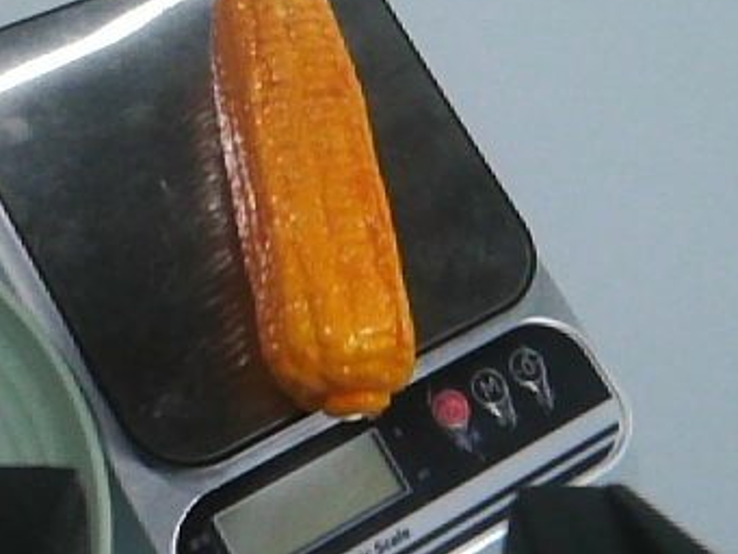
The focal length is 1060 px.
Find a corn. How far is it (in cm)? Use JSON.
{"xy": [336, 332], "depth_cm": 25.5}
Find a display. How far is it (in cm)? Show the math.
Pixel: (321, 498)
Endpoints: (230, 550), (388, 460)
Apparent span = sqrt((388 - 230)^2 + (550 - 460)^2) = 182 px
True span ≈ 5.1 cm
Distance from the camera = focal length * true span / apparent span = 1060 * 5.1 / 182 = 29.7 cm
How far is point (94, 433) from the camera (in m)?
0.281
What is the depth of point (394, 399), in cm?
30.9
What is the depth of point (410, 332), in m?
0.260
